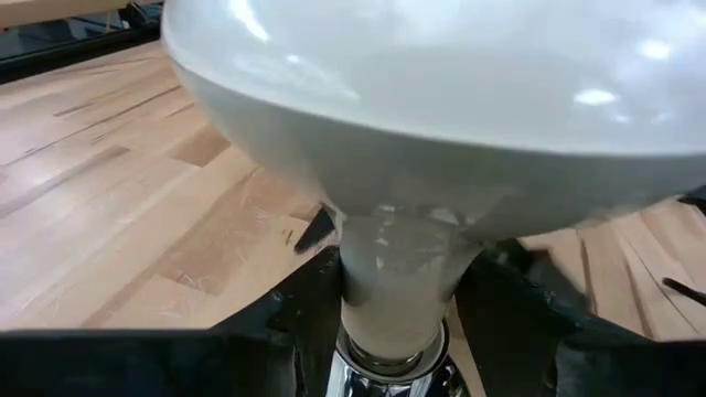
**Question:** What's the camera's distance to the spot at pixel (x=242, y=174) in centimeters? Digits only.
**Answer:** 30.1

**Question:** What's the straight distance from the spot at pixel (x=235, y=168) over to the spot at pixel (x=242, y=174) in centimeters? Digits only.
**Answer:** 1.2

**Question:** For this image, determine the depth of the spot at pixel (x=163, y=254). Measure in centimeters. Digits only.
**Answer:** 22.5

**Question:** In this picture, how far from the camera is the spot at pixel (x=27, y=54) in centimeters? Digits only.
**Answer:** 40.4

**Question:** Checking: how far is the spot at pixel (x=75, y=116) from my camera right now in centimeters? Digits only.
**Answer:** 34.0

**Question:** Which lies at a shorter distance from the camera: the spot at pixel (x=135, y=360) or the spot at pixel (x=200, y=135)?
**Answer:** spot at pixel (x=135, y=360)

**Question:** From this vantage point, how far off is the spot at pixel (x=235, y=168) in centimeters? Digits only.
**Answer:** 30.7

